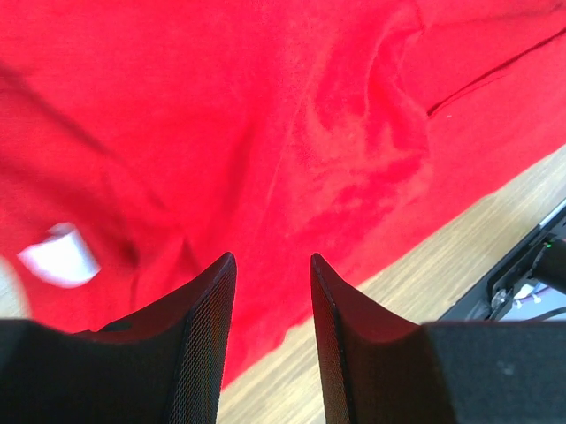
(1) Estimate the distance between the camera and the white neck tag at (60, 255). Answer in cm. Format: JSON
Solution: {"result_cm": 14.1}
(2) What's the camera's distance to the spot at pixel (49, 379) (cm)? Format: JSON
Solution: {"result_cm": 3.8}
(3) What distance is there between the spot at pixel (302, 345) and the white neck tag at (60, 255) (cm)? Format: JSON
Solution: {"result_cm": 19.7}
(4) distance from the spot at pixel (31, 189) to the spot at pixel (15, 226) (cm)? Format: JSON
Solution: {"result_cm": 1.7}
(5) How far is the spot at pixel (49, 379) located from the spot at pixel (348, 99) (cm)? Format: JSON
Solution: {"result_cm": 18.8}
(6) What's the depth to the spot at pixel (348, 99) (cm)? Format: JSON
Solution: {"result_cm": 19.4}
(7) For this image, determine the depth of the spot at pixel (302, 345). Answer in cm. Format: JSON
Solution: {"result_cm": 28.1}
